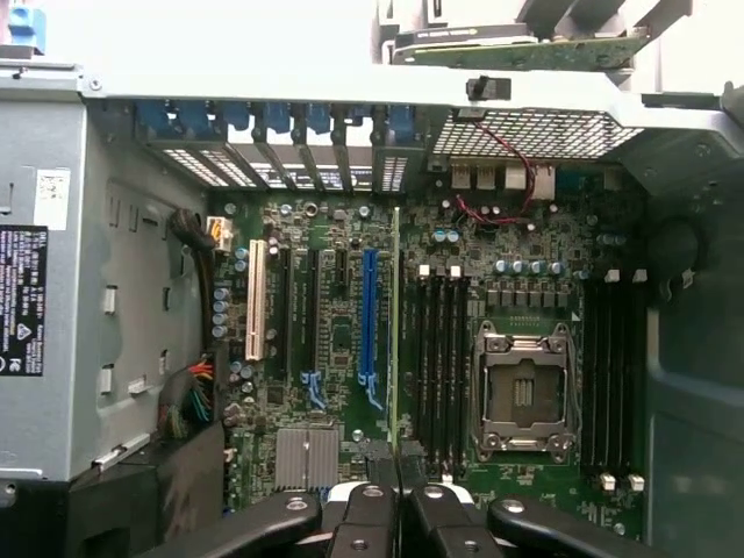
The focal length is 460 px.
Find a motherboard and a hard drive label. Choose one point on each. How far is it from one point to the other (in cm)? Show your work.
Motherboard: pixel (376, 365), depth ≈ 33.7 cm
Hard drive label: pixel (21, 243), depth ≈ 19.4 cm
Gap in the image plane ≈ 17.2 cm
Depth gap = 33.7 - 19.4 = 14.3 cm
Distance = √(gap in the image plane² + depth gap²) = √(17.2² + 14.3²) = 22.4 cm
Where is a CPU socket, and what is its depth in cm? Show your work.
Pixel: (523, 384)
Edges: (522, 450), (526, 336)
Size in pixels = √((526 - 522)² + (450 - 336)²) = 114 px
True size ≈ 8.3 cm
Distance from the camera = focal length × true size / size in pixels = 460 × 8.3 / 114 = 33.5 cm
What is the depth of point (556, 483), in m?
0.335
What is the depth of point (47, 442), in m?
0.193
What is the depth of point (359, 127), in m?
0.235
